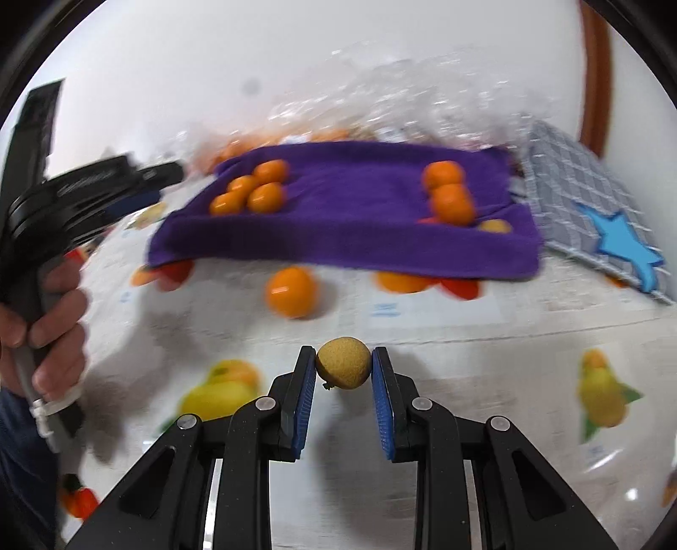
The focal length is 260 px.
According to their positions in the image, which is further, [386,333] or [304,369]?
[386,333]

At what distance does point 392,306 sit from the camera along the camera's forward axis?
6.65 inches

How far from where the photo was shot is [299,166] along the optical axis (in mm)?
332

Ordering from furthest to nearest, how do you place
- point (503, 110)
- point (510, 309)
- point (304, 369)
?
1. point (503, 110)
2. point (510, 309)
3. point (304, 369)

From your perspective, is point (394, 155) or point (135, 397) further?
point (394, 155)

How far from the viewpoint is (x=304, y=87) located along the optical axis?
1.179 feet

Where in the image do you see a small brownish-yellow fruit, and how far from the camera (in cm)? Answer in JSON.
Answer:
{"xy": [343, 367], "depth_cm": 10.6}

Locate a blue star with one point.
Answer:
(592, 212)

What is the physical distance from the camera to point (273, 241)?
19.5 cm

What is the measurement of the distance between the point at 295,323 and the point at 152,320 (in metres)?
0.126

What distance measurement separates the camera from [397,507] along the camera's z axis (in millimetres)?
85

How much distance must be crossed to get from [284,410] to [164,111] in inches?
27.52

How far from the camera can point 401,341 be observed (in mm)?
149

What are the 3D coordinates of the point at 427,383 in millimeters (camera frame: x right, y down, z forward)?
(45, 51, 129)

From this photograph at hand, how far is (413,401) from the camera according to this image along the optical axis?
0.077 m

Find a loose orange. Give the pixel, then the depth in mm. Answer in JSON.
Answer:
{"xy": [291, 291], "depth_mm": 152}

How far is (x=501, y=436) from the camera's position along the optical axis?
0.056m

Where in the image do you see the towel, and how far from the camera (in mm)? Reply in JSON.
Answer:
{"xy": [351, 220], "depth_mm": 174}

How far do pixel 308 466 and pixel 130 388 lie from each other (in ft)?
0.448

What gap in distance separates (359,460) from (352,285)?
0.380ft

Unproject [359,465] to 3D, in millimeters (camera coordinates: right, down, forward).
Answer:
(8, 83, 102)
